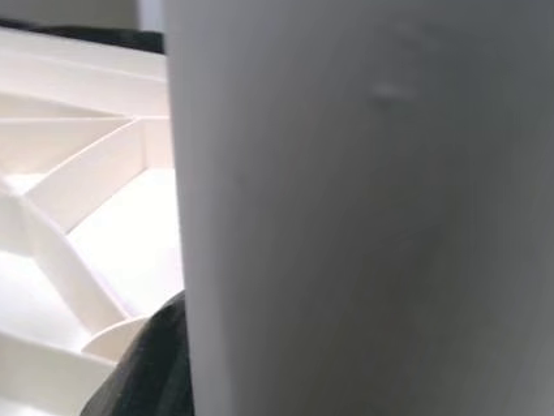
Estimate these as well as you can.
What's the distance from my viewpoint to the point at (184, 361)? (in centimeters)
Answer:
Maybe 6.4 cm.
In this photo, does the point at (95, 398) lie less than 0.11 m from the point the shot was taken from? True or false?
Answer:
True
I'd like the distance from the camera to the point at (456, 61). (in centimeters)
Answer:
It's 4.8 cm away.
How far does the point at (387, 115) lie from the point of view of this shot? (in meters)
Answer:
0.050 m or so.
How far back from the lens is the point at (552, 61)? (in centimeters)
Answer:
Looks like 4.8 cm.
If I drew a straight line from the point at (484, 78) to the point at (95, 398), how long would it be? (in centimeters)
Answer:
Straight line: 5.5 cm.
